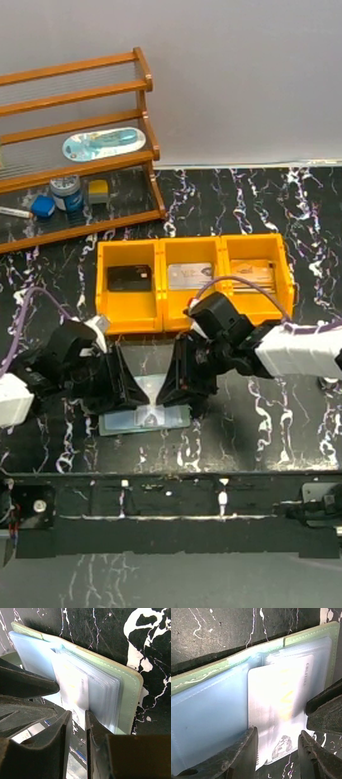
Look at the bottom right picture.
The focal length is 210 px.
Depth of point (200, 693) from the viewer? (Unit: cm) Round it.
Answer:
Roughly 12 cm.
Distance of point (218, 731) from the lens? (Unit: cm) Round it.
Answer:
That's 14 cm.
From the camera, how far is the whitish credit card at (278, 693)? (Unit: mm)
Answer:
Looks like 154 mm.
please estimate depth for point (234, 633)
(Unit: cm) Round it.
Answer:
Looks like 12 cm.
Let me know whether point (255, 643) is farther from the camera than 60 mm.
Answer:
Yes.
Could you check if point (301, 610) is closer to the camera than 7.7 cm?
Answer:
No.
